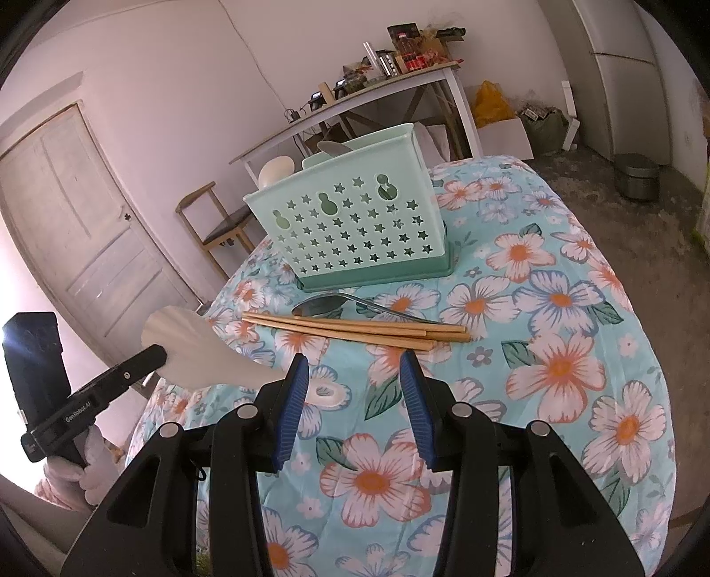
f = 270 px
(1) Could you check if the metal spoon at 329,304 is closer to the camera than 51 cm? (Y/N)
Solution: Y
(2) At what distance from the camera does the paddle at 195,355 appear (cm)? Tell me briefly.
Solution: Seen from the camera, the paddle at 195,355 lies at a depth of 18.6 cm.
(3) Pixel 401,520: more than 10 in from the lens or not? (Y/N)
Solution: N
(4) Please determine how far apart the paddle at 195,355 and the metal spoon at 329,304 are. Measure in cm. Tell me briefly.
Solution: The 3D distance between the paddle at 195,355 and the metal spoon at 329,304 comes to 14.9 cm.
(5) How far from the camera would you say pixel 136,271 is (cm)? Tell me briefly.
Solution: The range from the camera to pixel 136,271 is 140.6 cm.
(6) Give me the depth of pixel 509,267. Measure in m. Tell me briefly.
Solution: Pixel 509,267 appears at a camera distance of 0.214 m.
